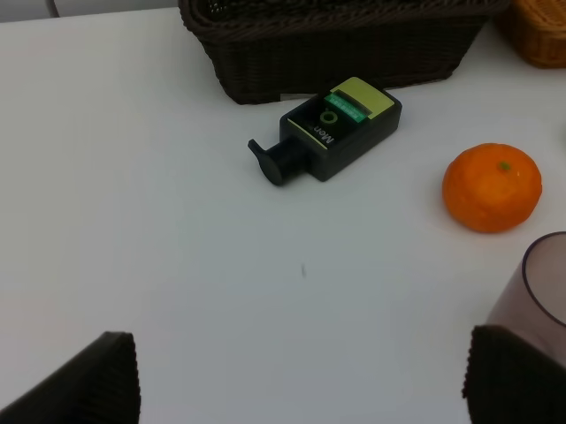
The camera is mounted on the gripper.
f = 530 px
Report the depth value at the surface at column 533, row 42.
21.0 inches
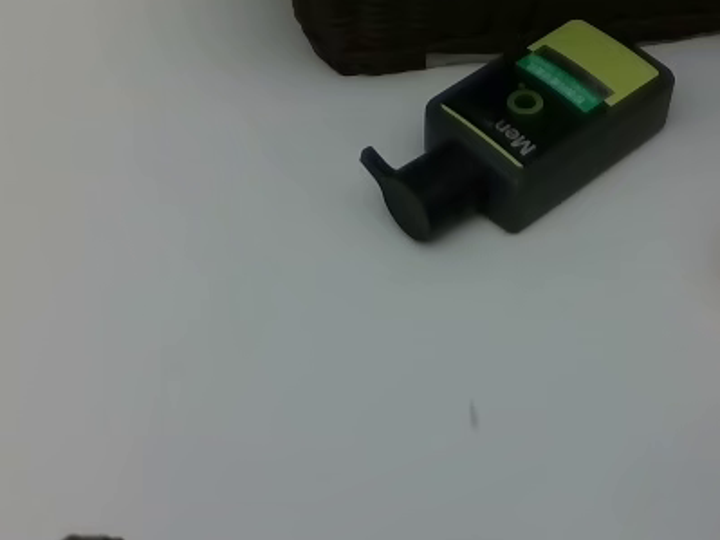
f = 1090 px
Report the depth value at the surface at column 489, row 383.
16.6 inches
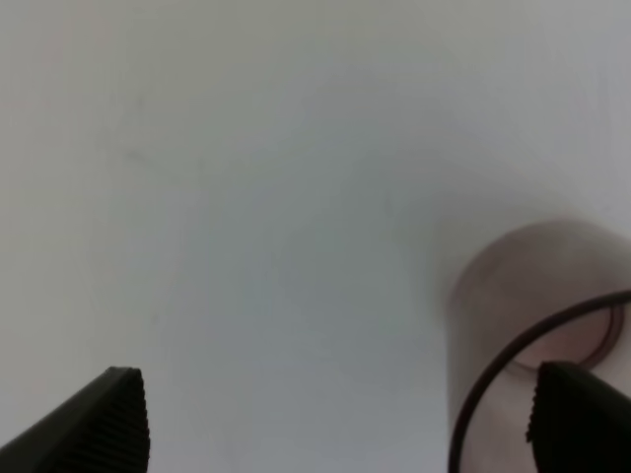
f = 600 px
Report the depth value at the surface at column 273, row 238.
8.0 inches
